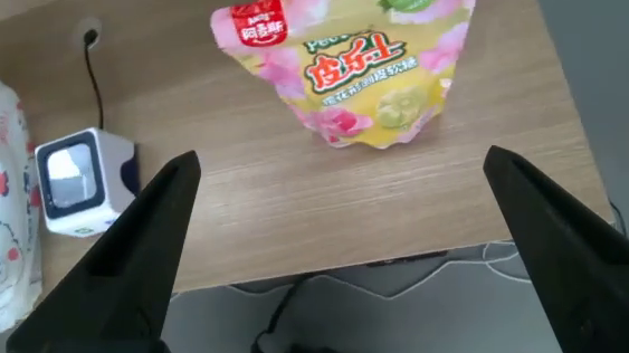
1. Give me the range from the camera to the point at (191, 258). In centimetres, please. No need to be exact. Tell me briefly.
About 43 cm.
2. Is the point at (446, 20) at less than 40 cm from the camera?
Yes
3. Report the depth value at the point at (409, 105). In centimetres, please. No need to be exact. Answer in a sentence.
The camera is 33 cm from the point at (409, 105).
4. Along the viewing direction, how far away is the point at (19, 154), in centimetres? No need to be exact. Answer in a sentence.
It's about 49 cm away.
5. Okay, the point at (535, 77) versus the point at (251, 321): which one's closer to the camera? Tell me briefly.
Going with the point at (535, 77).
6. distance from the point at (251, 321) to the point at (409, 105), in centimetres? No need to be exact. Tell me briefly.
Roughly 99 cm in a straight line.
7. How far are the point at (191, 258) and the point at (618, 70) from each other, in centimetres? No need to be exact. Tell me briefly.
About 125 cm, straight-line.
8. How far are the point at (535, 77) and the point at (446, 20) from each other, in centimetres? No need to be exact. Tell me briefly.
20 cm or so.
